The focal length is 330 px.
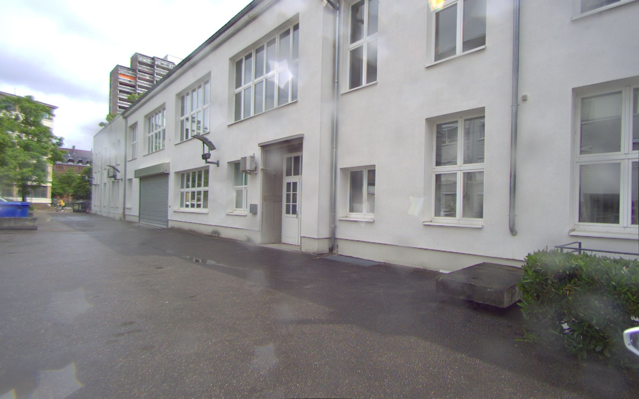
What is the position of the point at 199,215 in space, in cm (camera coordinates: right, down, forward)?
(-586, 62, 1571)

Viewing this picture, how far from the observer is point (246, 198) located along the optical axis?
40.9 feet

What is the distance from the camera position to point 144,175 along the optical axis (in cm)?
2262

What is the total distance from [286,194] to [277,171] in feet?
3.02

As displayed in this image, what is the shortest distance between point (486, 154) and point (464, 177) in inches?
32.5

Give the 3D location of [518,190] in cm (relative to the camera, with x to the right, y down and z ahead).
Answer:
(374, -21, 623)

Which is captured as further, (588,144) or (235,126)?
(235,126)

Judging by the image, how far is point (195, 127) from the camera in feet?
56.5

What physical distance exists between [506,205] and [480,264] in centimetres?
123

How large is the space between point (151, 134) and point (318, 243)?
1812cm

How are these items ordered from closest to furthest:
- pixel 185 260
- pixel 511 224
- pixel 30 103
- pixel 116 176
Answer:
pixel 511 224
pixel 185 260
pixel 116 176
pixel 30 103

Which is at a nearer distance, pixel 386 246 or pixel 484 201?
pixel 484 201

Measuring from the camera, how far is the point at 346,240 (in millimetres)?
9526

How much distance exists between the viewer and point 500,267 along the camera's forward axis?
6.23 meters

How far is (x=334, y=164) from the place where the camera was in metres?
9.82

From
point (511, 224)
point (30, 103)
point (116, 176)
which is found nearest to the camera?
point (511, 224)

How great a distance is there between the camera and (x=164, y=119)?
64.5 feet

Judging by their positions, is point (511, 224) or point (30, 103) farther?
point (30, 103)

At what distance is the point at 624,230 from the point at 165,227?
18339 millimetres

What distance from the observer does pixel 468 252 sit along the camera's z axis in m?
6.94

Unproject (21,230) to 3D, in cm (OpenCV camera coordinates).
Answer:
(-1300, 120, 1417)

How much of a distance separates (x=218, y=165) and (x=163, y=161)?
713 cm

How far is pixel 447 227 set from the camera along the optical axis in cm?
725
